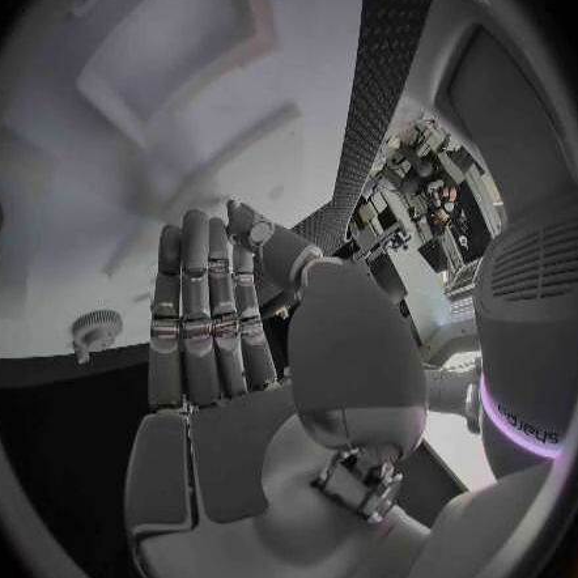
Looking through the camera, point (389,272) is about 131.4 centimeters away.
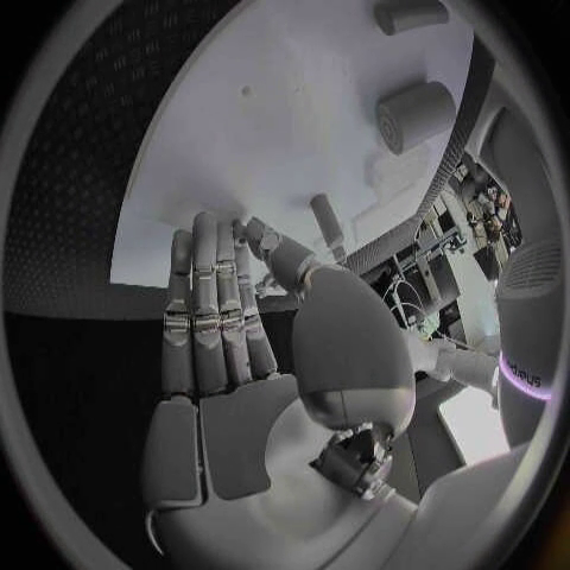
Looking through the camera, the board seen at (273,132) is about 7.9 centimeters away.
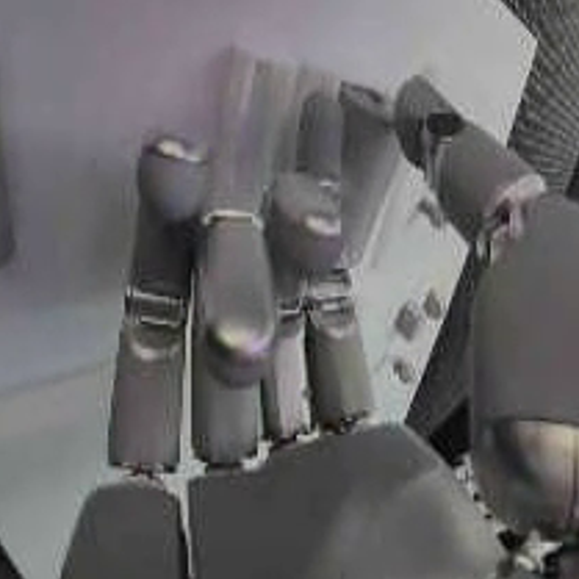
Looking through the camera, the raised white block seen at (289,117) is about 13.7 centimeters away.
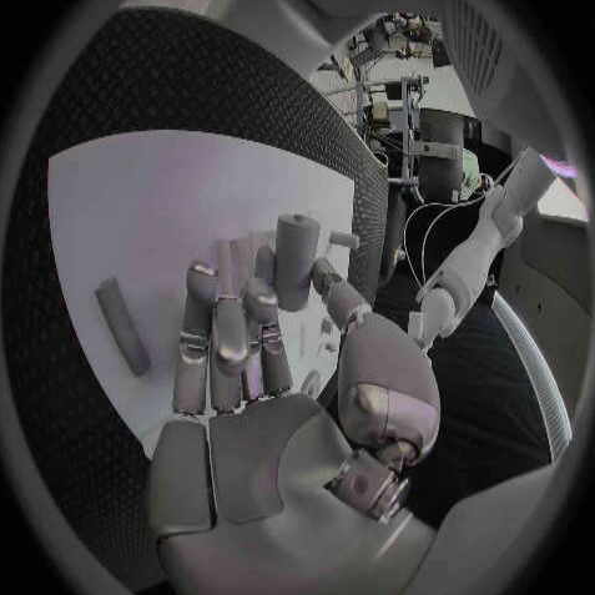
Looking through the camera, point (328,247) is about 24.7 centimeters away.
